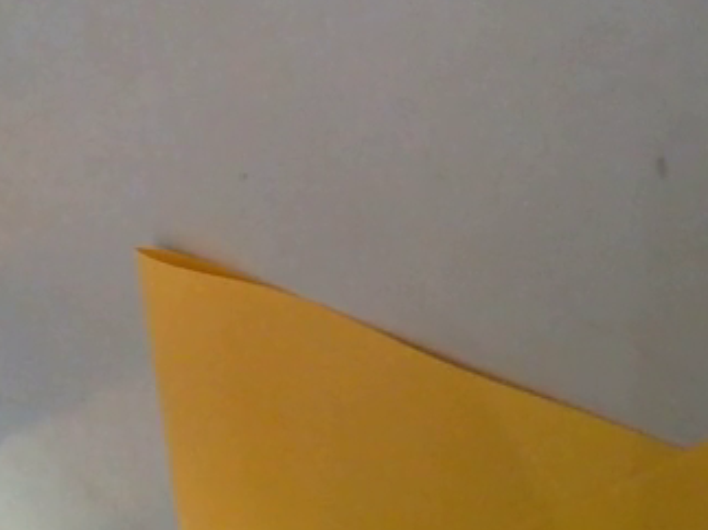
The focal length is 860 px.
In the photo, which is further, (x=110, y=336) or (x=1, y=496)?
(x=1, y=496)

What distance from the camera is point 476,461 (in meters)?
0.067

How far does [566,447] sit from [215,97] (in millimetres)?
41

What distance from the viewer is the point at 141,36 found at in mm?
80

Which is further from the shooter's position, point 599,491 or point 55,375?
point 55,375

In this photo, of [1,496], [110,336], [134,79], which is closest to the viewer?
[134,79]

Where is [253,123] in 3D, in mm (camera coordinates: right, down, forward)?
(-8, -12, 73)

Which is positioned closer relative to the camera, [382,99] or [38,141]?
[382,99]

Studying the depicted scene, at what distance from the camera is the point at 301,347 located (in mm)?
77

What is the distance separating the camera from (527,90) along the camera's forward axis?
5.5 cm

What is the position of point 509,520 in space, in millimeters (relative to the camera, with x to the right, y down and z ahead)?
(12, 20, 67)

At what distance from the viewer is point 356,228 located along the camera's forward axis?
0.069 m

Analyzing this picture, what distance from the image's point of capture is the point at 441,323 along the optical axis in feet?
0.217

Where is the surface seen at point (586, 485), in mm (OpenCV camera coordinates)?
(17, 16, 61)

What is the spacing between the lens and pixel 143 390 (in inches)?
4.12

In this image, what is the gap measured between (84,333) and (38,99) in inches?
1.20

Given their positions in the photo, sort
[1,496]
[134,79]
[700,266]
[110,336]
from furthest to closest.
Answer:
[1,496]
[110,336]
[134,79]
[700,266]

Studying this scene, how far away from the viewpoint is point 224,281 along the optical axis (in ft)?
0.267

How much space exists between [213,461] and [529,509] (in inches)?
1.63

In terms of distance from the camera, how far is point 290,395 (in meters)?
0.080
